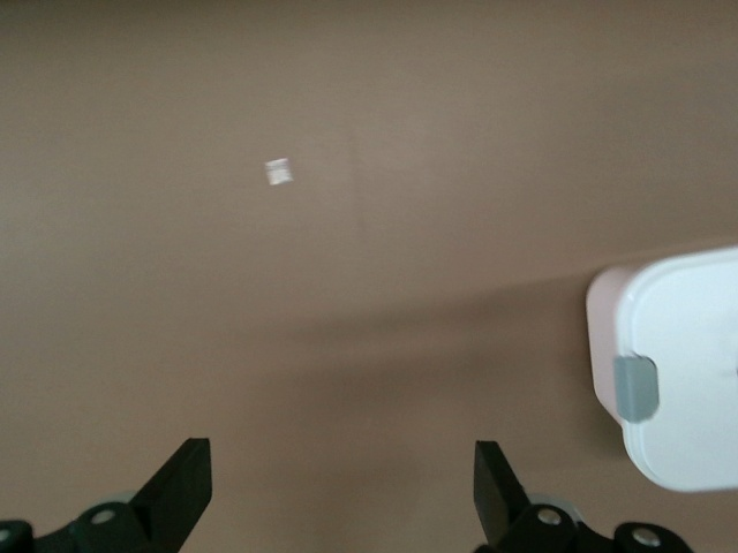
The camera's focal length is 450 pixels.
Across and up/down, how far is the lid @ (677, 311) from where the TCP is pointing? Round it.
=> 29 centimeters to the right, then 1 centimeter up.
Relative to the gripper, is the grey clip on the left?
=> No.
What's the approach distance from the fingertips to the lid? Round it.
=> 25 centimeters.
Along the gripper's pointing direction, how far is the fingertip plane from the grey clip? Round it.
=> 25 centimeters.
